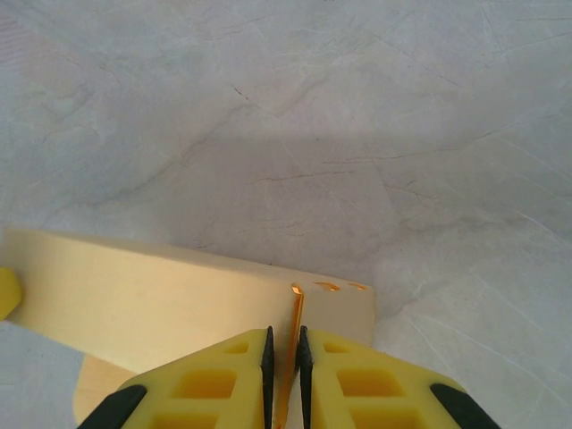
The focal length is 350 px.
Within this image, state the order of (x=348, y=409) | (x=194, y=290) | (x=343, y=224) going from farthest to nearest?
(x=343, y=224)
(x=194, y=290)
(x=348, y=409)

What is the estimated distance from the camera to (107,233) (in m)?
0.297

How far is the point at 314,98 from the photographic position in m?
0.223

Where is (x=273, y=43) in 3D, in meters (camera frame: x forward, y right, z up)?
(0.249, -0.006, 0.123)

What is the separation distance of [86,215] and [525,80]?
33.7 centimetres

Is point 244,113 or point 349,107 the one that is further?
point 244,113

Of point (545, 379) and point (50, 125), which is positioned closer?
point (545, 379)

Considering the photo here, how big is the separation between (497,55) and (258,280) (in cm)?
16.7

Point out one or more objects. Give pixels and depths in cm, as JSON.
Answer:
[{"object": "thin orange-edged wall", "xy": [179, 304], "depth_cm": 12.0}]

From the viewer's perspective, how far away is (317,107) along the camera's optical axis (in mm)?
220

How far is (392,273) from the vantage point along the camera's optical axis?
0.179 metres

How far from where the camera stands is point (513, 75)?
170 millimetres

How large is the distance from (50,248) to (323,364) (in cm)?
14.0

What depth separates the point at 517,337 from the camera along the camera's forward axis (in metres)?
0.149

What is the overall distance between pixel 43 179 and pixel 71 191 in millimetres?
59

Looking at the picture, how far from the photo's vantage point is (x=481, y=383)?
152mm

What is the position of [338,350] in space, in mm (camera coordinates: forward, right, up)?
(78, 13, -30)

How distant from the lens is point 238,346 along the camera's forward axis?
8.0 cm
